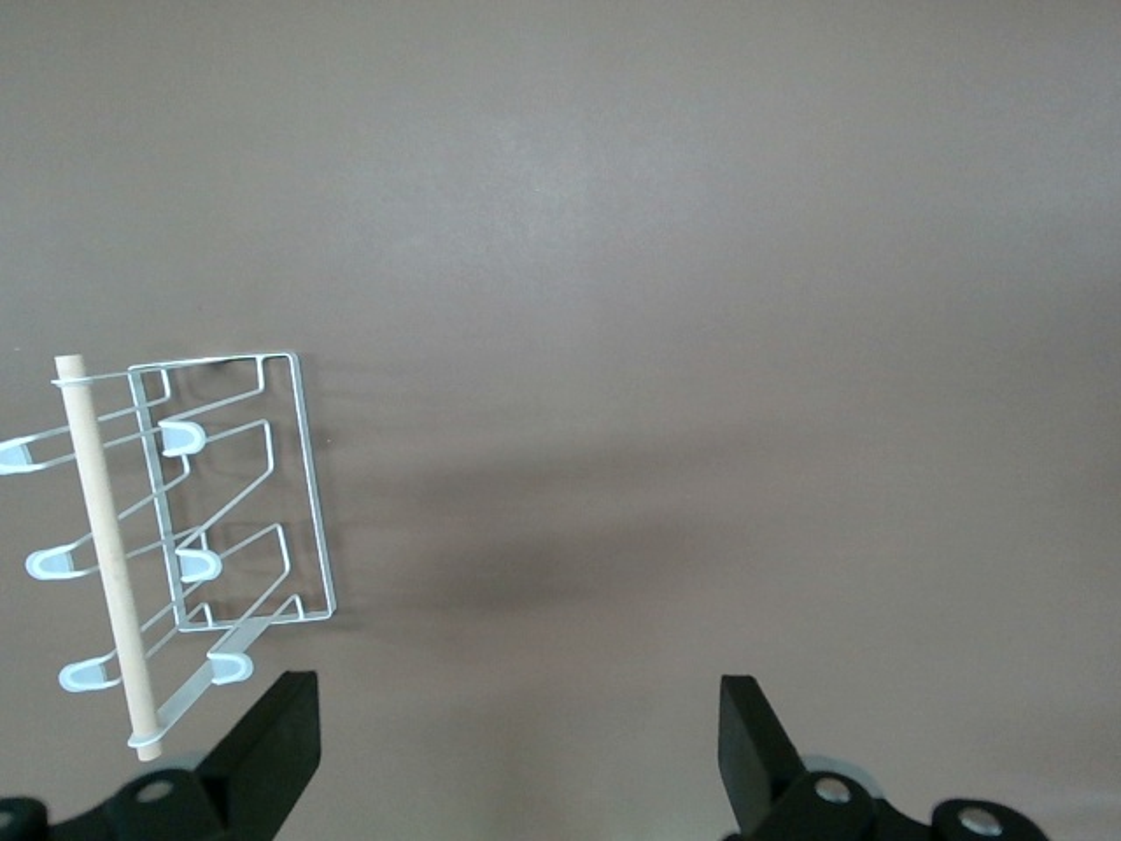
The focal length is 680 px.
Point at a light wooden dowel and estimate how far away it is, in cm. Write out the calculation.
Pixel: (72, 367)
Edges: (69, 356), (148, 737)
Apparent span = √((148 − 69)² + (737 − 356)²) = 389 px
Actual span ≈ 23.4 cm
Depth = focal length × actual span ÷ apparent span = 680 × 23.4 ÷ 389 = 40.9 cm
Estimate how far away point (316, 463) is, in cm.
55.8
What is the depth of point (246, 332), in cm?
53.6
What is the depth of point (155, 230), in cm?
51.9
